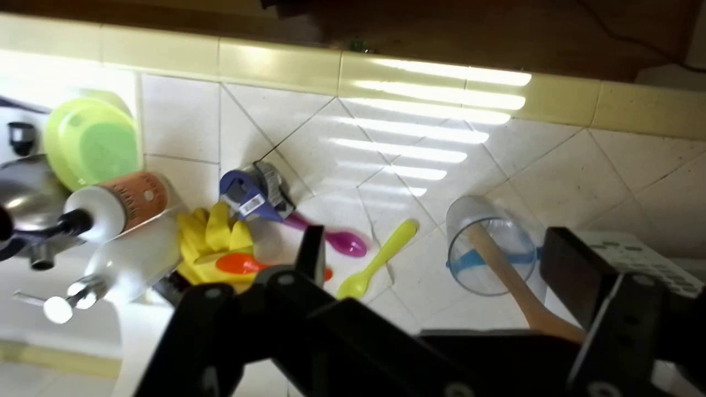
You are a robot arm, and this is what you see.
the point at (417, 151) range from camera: 0.517 meters
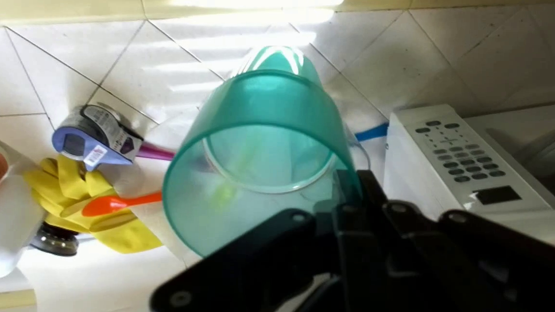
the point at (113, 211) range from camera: 0.505 meters
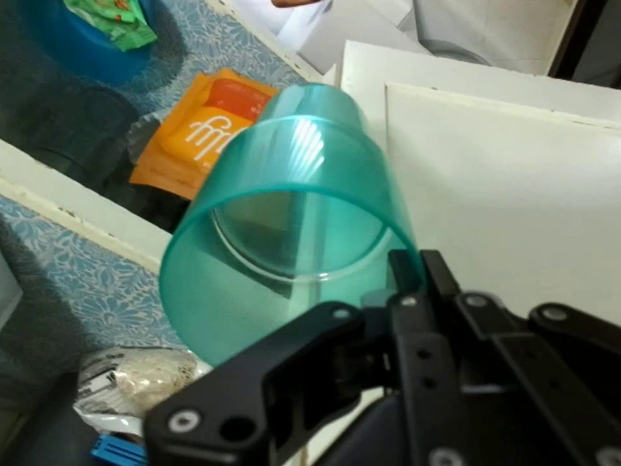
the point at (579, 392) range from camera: 0.084 meters
